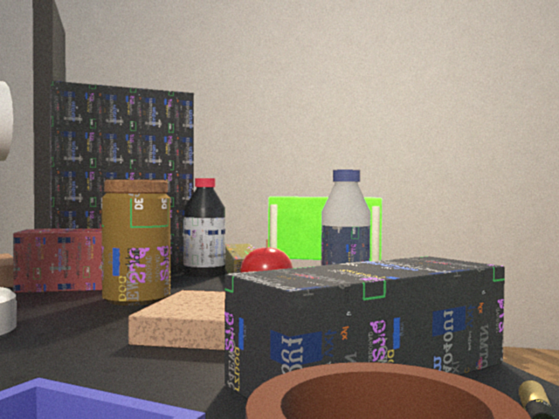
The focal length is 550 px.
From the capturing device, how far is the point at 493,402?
8.02 inches

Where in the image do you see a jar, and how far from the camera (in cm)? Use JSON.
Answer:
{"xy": [135, 242], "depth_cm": 59.6}

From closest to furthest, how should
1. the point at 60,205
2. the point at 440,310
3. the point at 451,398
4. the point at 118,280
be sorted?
the point at 451,398, the point at 440,310, the point at 118,280, the point at 60,205

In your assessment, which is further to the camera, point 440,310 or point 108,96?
point 108,96

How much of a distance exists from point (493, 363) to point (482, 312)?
0.042m

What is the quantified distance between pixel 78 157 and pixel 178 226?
0.176 meters

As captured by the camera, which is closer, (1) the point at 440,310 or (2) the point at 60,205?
(1) the point at 440,310

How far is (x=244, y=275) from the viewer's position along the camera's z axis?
1.151ft

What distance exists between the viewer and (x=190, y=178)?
858mm

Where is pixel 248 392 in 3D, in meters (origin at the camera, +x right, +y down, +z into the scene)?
(-0.019, 0.110, 0.333)

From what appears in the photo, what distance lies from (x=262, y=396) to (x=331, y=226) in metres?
0.385

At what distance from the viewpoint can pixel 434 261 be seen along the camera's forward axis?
42.6 cm

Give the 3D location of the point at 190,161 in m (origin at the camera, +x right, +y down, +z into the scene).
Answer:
(-0.137, -0.074, 0.858)

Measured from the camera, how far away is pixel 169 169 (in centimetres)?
84.5

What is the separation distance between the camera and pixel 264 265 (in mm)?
632

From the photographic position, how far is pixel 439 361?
36.5cm

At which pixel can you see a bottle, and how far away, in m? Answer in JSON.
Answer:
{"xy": [204, 231], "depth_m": 0.798}

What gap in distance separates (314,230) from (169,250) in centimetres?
142.6

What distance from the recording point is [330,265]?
0.398m

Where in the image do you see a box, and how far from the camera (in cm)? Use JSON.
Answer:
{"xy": [57, 260], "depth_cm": 68.3}
